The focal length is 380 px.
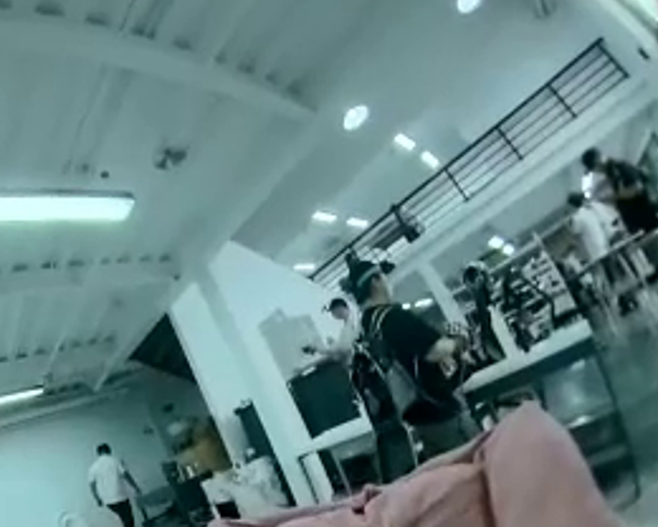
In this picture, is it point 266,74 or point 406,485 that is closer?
point 406,485

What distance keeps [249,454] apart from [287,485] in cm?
41.4

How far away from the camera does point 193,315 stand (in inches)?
150.38

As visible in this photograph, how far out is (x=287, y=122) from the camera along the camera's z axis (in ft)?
9.26

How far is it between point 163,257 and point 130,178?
1.19 m

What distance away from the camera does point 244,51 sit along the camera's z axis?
2221 millimetres

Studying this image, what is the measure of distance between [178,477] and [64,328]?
2.08 metres

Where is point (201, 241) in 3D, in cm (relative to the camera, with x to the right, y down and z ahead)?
(-107.2, -22.2, 331.2)

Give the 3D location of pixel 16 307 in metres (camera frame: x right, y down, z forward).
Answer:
(-2.606, 0.214, 2.558)

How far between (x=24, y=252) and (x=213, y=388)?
2.22 m

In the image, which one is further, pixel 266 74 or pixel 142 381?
pixel 142 381

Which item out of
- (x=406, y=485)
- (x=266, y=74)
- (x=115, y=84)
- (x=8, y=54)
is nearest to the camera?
(x=406, y=485)

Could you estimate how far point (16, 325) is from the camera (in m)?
2.75

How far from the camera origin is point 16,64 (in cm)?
136.0

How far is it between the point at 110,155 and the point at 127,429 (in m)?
3.89

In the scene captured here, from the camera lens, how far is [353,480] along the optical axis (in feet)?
8.31

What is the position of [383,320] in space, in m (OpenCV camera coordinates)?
(0.262, 0.261, 1.936)

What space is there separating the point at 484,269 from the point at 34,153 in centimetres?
309.5

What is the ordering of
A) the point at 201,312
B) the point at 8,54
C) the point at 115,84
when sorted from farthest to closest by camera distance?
1. the point at 201,312
2. the point at 115,84
3. the point at 8,54

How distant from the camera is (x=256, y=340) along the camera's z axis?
3.18m

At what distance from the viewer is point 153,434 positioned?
179.15 inches

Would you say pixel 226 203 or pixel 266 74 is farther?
pixel 226 203

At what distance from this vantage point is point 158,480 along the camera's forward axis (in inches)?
166.84
